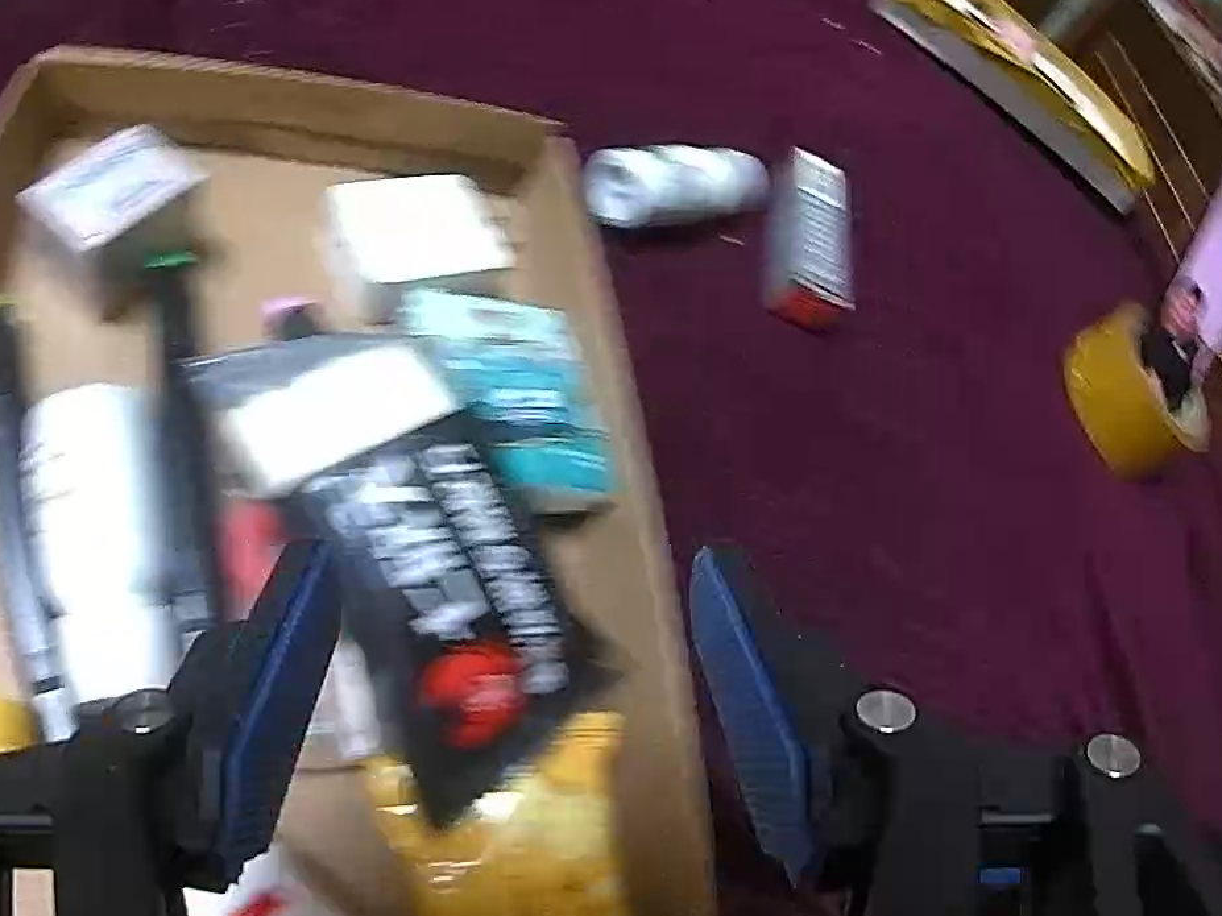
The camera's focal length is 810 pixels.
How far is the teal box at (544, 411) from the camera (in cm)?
25.9
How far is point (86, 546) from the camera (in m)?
0.166
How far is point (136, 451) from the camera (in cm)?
18.5
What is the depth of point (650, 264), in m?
0.339
